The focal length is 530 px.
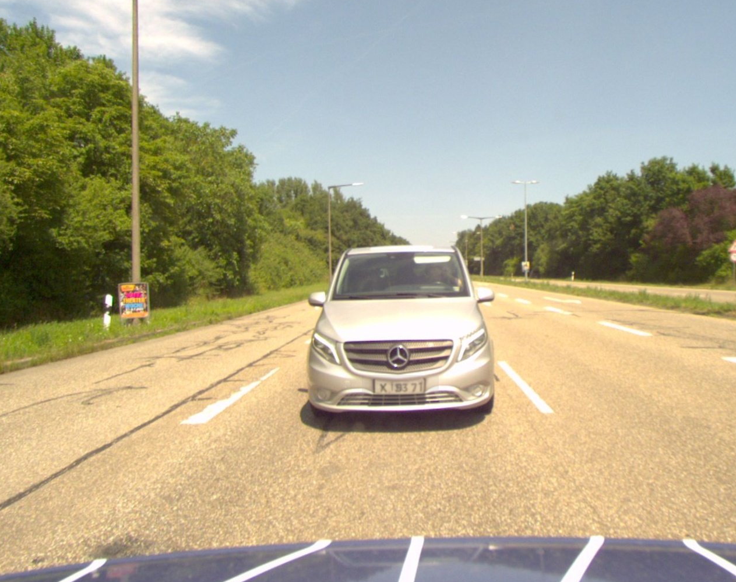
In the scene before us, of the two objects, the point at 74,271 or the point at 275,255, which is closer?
the point at 74,271

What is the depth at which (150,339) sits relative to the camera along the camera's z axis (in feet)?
43.9

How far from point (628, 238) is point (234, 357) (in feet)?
199

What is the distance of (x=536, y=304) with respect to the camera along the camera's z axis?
22653 mm

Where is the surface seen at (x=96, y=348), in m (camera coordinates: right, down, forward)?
(-5.42, 1.15, 11.46)

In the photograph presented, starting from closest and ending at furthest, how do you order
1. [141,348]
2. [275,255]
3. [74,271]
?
[141,348] < [74,271] < [275,255]

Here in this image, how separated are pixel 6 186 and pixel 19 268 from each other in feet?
10.9

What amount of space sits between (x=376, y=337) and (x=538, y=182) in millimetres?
42060

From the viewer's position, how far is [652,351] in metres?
9.47

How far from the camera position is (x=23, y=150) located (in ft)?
53.1

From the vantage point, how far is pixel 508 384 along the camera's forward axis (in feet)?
24.3

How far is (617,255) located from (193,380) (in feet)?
203

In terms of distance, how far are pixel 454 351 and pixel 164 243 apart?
20156mm

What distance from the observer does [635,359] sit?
8822 mm

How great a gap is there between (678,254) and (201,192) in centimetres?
3938

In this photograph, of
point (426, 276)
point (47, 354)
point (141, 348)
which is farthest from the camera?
point (141, 348)

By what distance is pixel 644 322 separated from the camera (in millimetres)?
14300

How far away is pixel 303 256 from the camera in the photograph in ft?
196

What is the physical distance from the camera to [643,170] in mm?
53601

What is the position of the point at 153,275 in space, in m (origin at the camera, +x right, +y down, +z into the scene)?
(-9.32, -0.71, 24.65)

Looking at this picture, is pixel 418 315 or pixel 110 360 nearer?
pixel 418 315

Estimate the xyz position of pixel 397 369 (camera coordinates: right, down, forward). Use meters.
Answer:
(0.32, 0.74, 5.08)

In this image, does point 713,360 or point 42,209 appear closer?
point 713,360
